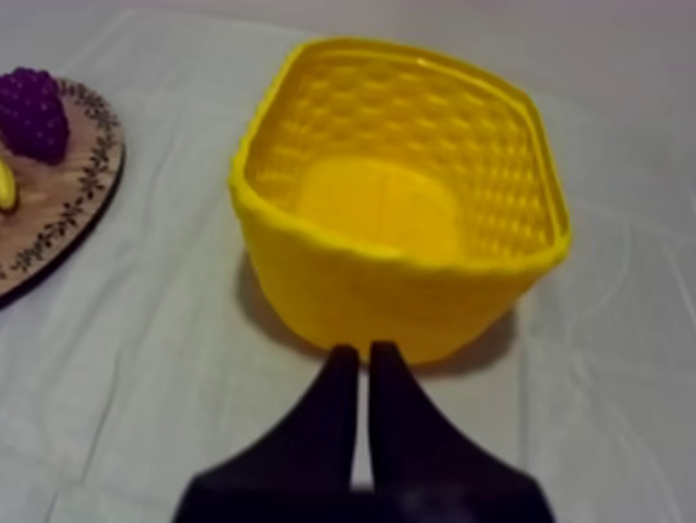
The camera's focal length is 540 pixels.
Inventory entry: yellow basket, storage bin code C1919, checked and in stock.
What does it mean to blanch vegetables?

Boil briefly, then chill in ice water

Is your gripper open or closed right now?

My gripper looks closed or very nearly so, with only a thin gap between the fingertips.

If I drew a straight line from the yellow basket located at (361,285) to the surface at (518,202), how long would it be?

15.2 cm

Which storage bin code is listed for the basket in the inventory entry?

The storage bin code listed is C1919.

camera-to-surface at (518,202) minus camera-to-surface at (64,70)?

-14.2 cm

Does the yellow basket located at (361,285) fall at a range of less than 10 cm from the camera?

no

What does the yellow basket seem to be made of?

Plastic, by the look of it

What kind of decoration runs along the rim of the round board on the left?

A dark pattern of leafy vines runs along its rim.

